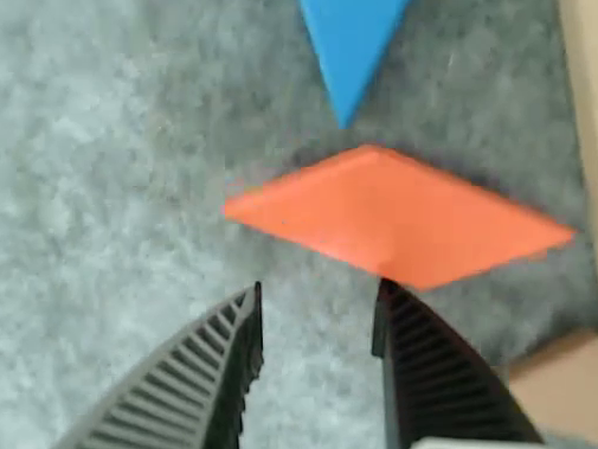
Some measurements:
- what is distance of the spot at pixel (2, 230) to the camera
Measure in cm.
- 12.4 cm.
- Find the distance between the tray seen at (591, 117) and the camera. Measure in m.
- 0.105 m.
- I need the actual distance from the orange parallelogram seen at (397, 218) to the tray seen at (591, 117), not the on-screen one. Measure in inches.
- 1.7 in.
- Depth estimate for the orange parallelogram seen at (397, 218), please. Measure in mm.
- 112 mm.
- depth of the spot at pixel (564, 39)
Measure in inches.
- 4.2 in.
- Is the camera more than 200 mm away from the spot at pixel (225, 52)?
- Nope.
